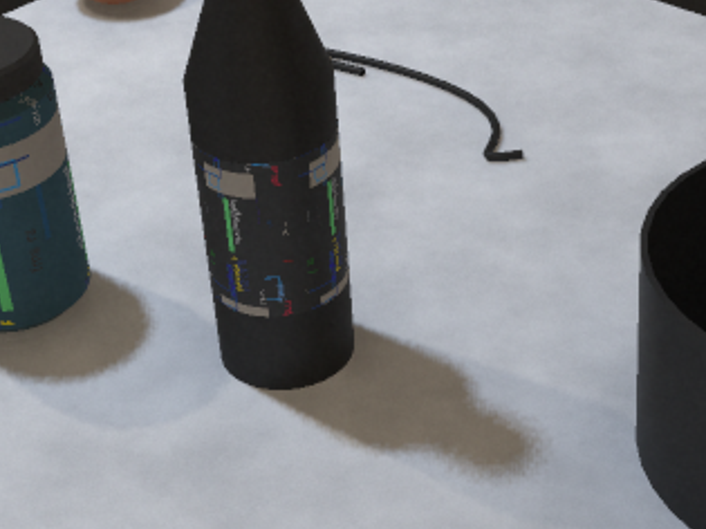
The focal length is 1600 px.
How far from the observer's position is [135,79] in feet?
3.059

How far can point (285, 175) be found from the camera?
63.3 centimetres

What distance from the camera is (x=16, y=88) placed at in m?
0.678

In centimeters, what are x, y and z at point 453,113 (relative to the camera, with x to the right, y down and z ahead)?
(5.6, -8.4, 88.1)

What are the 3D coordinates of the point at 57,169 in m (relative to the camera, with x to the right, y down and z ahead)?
(-0.130, -0.042, 0.710)

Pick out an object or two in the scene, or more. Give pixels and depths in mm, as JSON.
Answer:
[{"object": "bottle", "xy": [265, 137], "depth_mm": 621}]

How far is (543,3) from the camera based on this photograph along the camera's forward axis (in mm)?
985

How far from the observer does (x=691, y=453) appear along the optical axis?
1.931 ft

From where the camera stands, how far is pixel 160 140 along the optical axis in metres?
0.875

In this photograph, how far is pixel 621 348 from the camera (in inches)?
27.67

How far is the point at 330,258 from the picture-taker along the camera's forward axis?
66.8cm
